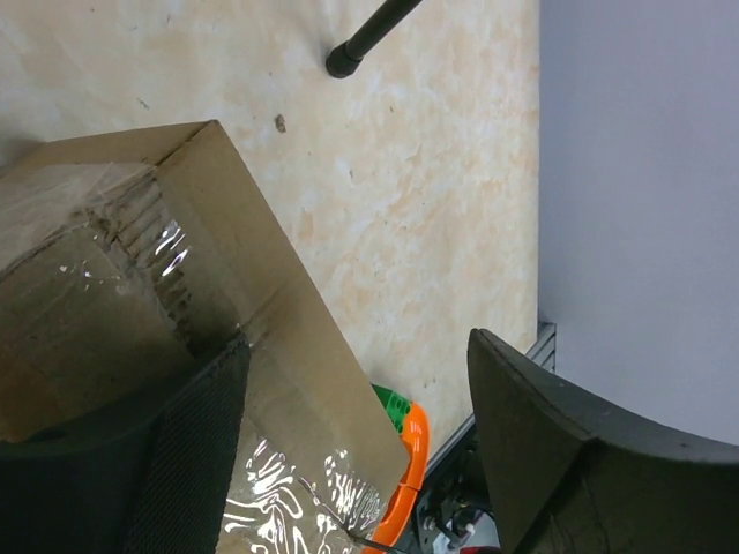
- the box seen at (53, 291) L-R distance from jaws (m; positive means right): -0.064
